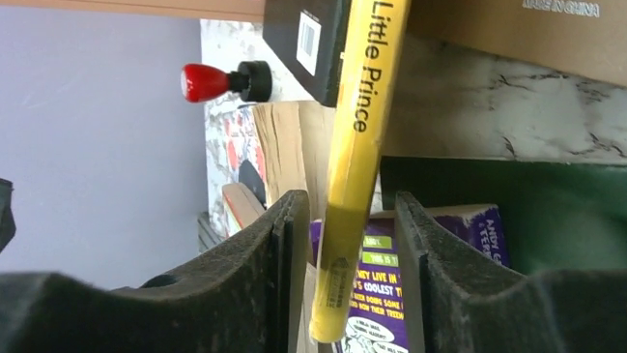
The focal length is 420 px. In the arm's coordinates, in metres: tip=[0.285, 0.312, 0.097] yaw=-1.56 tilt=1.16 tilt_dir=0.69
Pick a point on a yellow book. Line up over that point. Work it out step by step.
Yellow book: pixel (347, 185)
Spot straight below the gripper: (480, 181)
Gap right in the image ≈ 0.018 m (as if seen from straight overhead; perspective puts the point's pixel left of the landing spot)
Gap up in the image ≈ 0.009 m
Image right, in the arm's axes = (cos(yaw), sin(yaw)) = (cos(-1.56), sin(-1.56)) = (0.011, -1.000)
Image up, in the arm's axes = (-sin(yaw), cos(yaw)) = (1.000, 0.011)
Move = gap right · image right + gap up · image up = 0.018 · (0.011, -1.000) + 0.009 · (1.000, 0.011) = (0.009, -0.018) m
New position = tip + move = (0.285, 0.312) + (0.009, -0.018) = (0.294, 0.294) m
Length of the move = √(0.009² + (-0.018)²) = 0.02012 m
Lined up before moving (within 0.02 m)? 0.02012 ≥ 0.02, so no
